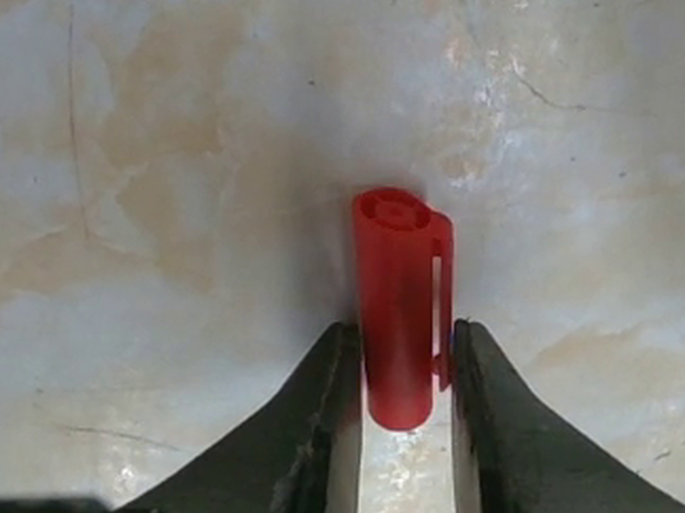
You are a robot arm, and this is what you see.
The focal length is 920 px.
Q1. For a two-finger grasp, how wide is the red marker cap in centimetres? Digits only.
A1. 1.5

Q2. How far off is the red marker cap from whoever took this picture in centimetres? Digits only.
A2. 14.2

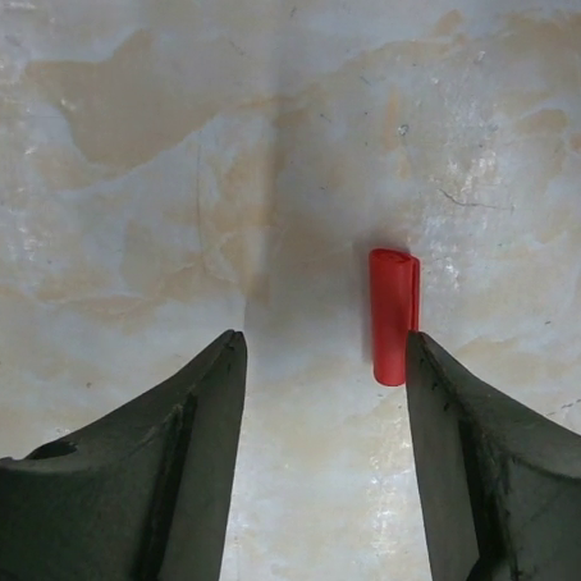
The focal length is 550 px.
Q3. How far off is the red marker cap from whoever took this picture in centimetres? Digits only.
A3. 15.6

